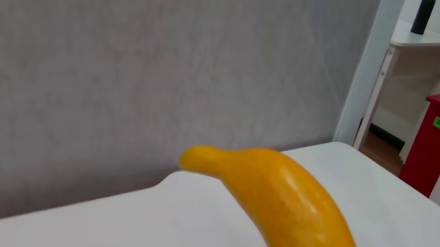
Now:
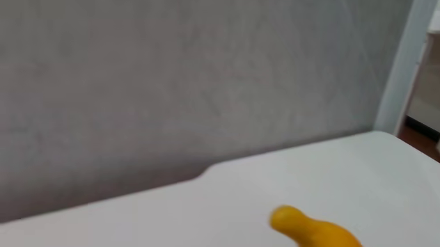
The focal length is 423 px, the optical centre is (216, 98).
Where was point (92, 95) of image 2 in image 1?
[46, 101]
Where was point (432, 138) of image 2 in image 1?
[396, 146]
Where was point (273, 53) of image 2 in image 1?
[235, 64]
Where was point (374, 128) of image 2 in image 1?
[333, 138]
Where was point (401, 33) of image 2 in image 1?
[361, 48]
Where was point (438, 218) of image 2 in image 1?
[386, 230]
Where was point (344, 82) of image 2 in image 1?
[305, 94]
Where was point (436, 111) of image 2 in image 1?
[401, 121]
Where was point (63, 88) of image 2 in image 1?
[15, 93]
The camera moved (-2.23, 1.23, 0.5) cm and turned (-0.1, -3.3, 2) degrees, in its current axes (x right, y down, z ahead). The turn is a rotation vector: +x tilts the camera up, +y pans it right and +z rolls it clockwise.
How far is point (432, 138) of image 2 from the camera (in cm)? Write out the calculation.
Match in image 1: (396, 146)
Lens distortion: small
With the camera's turn undone = (396, 146) rotated by (0.1, 3.3, -2) degrees = (427, 140)
Parallax in x = 427 − 432 = -5 px, too small to triangulate
Estimated depth ≈ 260.0 cm
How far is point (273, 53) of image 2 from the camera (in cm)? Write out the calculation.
Match in image 1: (235, 64)
Lens distortion: small
With the camera's turn undone = (235, 64) rotated by (0.1, 3.3, -2) degrees = (258, 62)
Parallax in x = 258 − 273 = -15 px
Pixels from centre = 258 − 216 = 42 px
Depth = (focal length × move right − pixels from centre × move ahead) / parallax = (423 × (-2.23) − 42 × 0.5) / (-15) = (-943.29 − 21) / (-15) = -964.29 / (-15) = 64.3 cm
